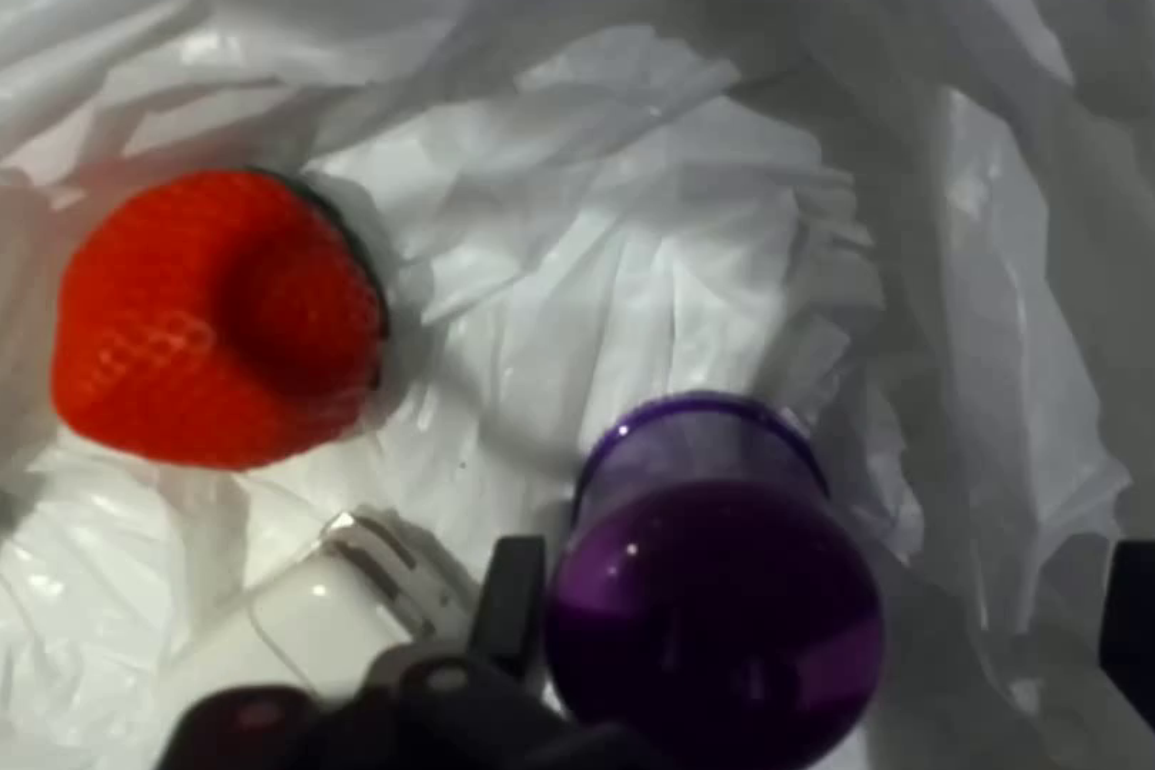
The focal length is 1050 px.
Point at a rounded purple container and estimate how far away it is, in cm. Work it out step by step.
Pixel: (713, 615)
Edges: (567, 551), (881, 628)
Size in the image = √((881 − 567)² + (628 − 551)²) = 323 px
Real size ≈ 4.0 cm
Depth = focal length × real size ÷ size in the image = 1050 × 4.0 ÷ 323 = 13.0 cm
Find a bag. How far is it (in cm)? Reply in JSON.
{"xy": [960, 177], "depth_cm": 16.8}
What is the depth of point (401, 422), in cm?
17.8
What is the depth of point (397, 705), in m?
0.112
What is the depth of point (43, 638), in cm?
19.7
